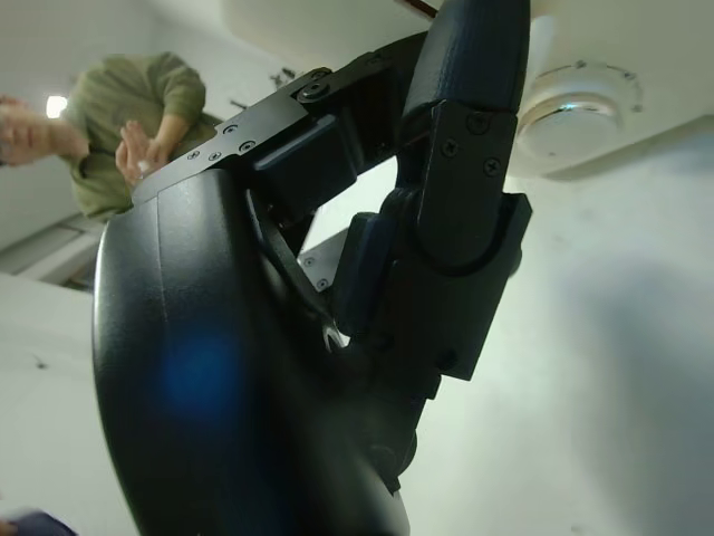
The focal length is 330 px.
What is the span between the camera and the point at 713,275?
12.2 cm

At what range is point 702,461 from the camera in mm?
109

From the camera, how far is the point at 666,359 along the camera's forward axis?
12.8 cm

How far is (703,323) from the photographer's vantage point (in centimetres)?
12.2

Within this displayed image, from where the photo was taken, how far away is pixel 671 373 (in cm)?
12.6
